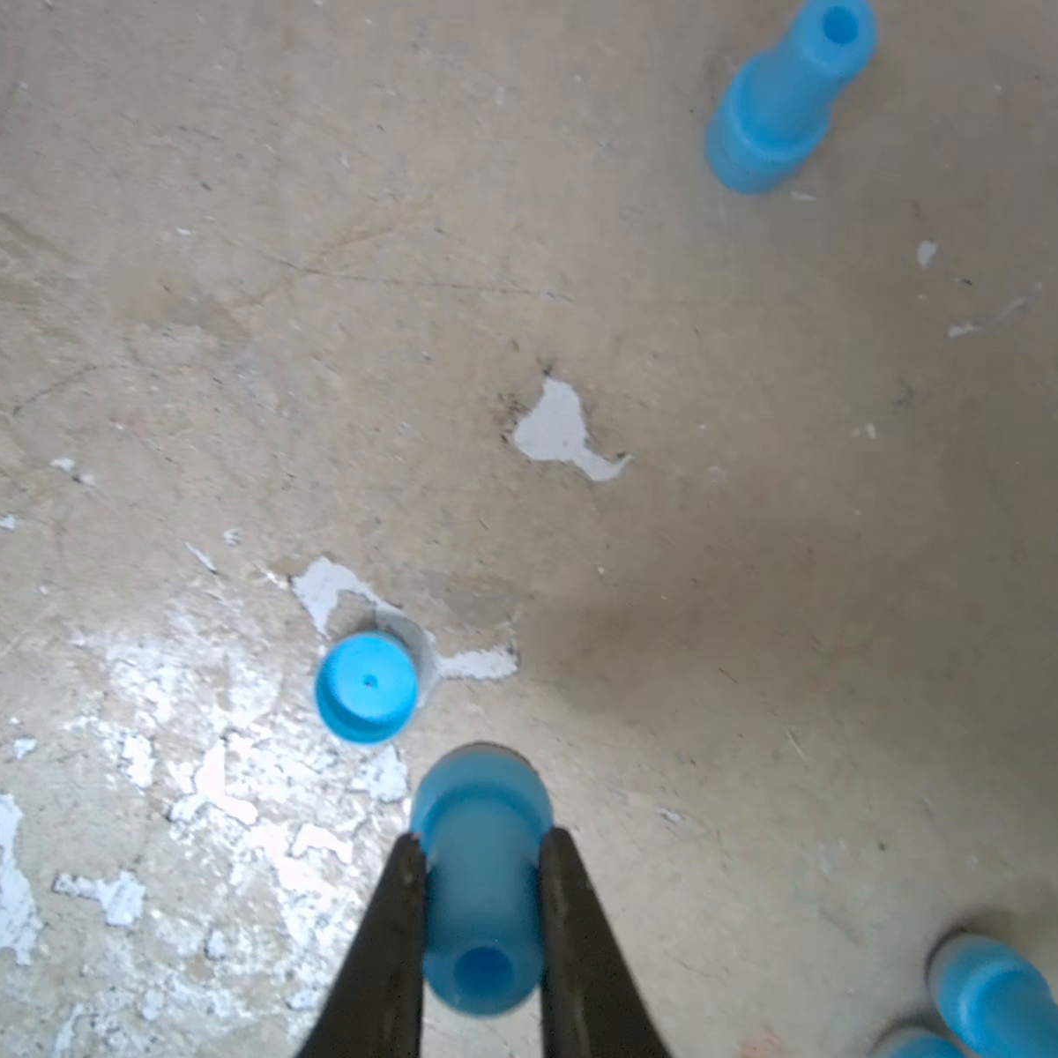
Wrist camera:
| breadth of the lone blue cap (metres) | 0.027 |
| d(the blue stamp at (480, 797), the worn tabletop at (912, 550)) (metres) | 0.140 |
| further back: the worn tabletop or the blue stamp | worn tabletop |
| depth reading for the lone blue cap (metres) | 0.156 |
